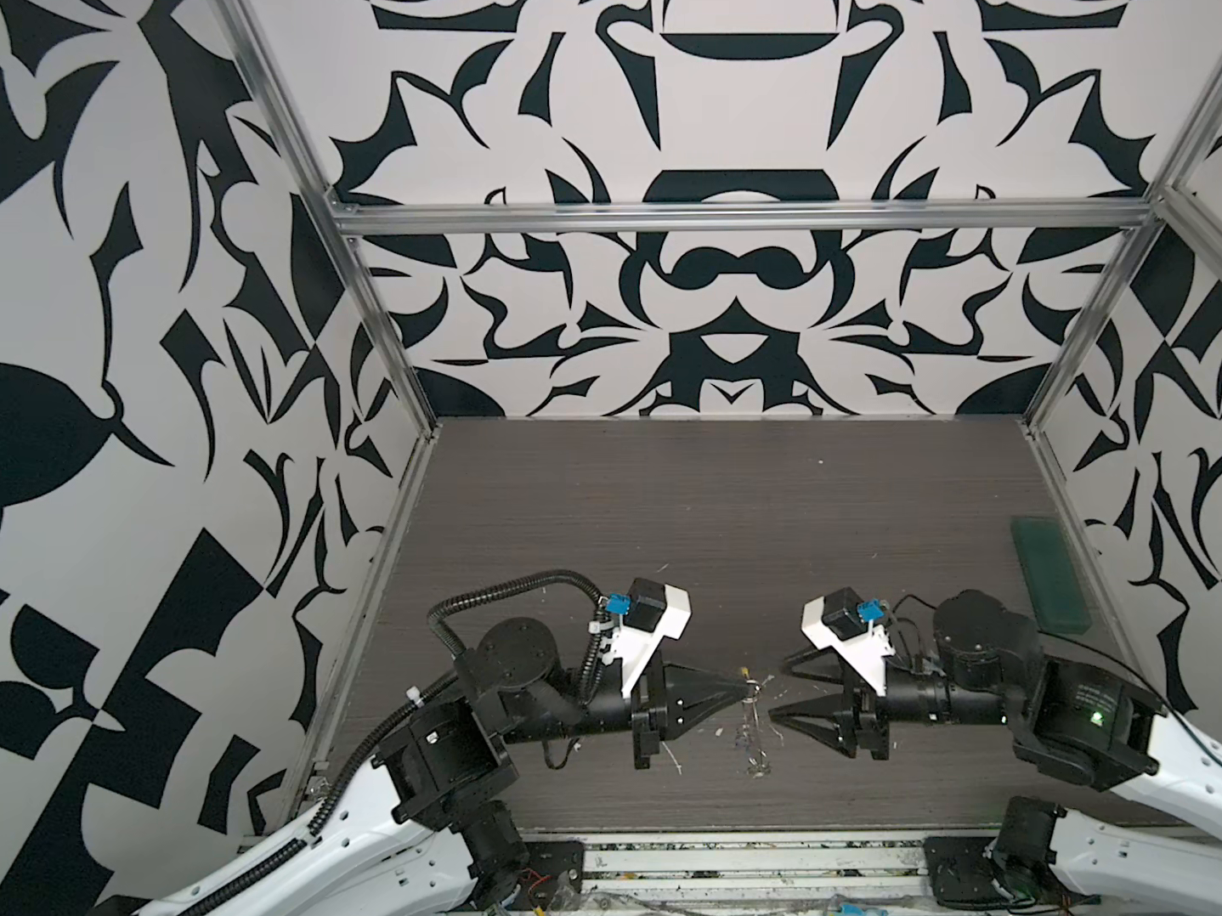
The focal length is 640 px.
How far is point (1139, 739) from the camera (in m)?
0.463
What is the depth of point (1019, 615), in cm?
47.1
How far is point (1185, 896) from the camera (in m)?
0.546
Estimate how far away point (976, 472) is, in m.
1.190
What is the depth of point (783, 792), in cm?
82.2
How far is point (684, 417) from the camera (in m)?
1.267
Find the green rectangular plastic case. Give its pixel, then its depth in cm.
(1058, 596), 97.6 cm
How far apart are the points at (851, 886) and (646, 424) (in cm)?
83.4
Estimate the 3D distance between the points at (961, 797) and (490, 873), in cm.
57.0
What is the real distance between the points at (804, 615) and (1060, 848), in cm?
37.7
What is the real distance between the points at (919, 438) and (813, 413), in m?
0.211
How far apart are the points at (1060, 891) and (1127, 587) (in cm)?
55.9
